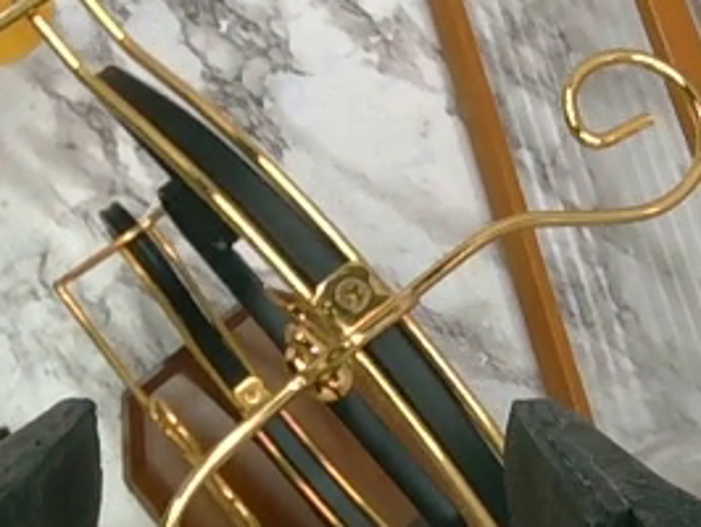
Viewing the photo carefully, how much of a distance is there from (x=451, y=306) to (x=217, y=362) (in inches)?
5.43

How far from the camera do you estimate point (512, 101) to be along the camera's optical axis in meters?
0.599

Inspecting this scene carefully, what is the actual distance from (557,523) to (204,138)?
16.6 centimetres

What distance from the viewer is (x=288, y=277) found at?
240 mm

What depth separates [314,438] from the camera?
499 millimetres

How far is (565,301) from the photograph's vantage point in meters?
0.561

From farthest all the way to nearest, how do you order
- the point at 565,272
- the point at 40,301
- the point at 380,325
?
the point at 565,272 → the point at 40,301 → the point at 380,325

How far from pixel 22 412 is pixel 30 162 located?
13.6 cm

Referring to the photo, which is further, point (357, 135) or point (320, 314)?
point (357, 135)

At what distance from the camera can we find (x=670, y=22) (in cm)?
44.3

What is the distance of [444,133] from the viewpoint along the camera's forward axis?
58.7cm

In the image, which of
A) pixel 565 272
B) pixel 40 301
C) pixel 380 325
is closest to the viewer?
pixel 380 325

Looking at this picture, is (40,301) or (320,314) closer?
(320,314)

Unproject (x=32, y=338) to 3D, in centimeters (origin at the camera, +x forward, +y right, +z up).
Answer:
(52.1, -16.0, -3.8)

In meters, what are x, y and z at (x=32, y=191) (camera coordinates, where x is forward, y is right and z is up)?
(0.549, -0.168, 0.038)

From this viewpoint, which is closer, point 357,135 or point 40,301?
point 40,301

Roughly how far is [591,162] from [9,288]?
1.065ft

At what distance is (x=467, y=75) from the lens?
22.72 inches

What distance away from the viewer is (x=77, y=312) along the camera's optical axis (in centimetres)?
50.2

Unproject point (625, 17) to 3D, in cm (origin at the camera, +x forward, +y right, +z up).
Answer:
(62.7, 16.6, 14.8)

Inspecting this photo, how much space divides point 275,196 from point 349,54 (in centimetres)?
36.4

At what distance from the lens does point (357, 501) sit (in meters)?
0.479

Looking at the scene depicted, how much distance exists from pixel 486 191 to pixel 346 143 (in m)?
0.081
